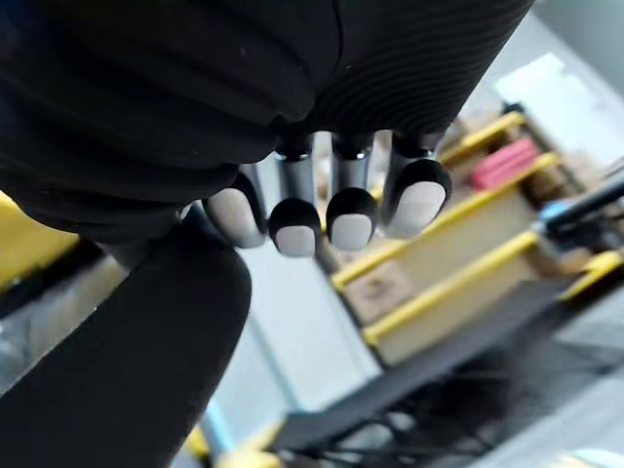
(1) Estimate the real-world distance between the black housing located at (126,361) and the surface at (154,122).
Solution: It's about 9.1 centimetres.
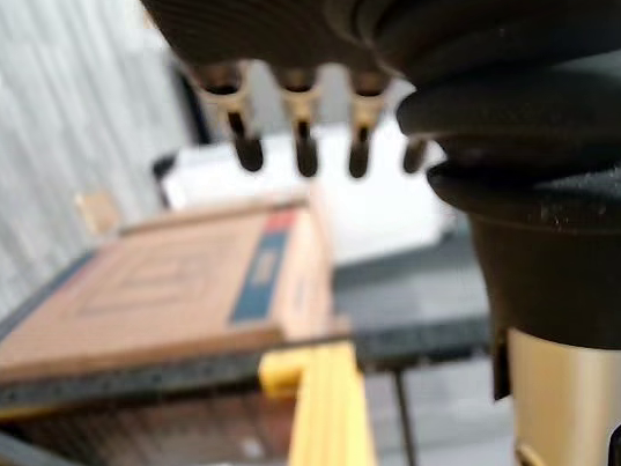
(2) Estimate the real-world distance between the surface at (566,461) and the surface at (50,43).
Solution: It's about 123.1 centimetres.
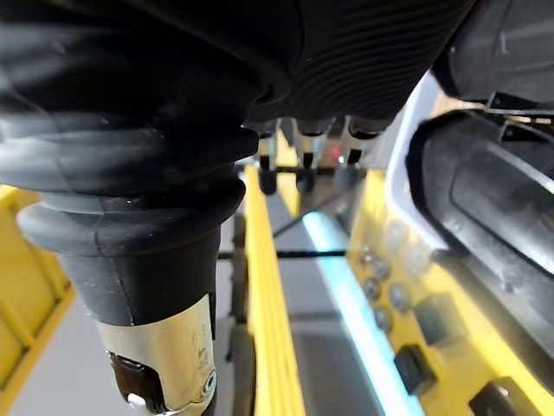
(3) Estimate the real-world distance between the surface at (133,292) and the surface at (324,105).
Solution: It's about 7.9 centimetres.
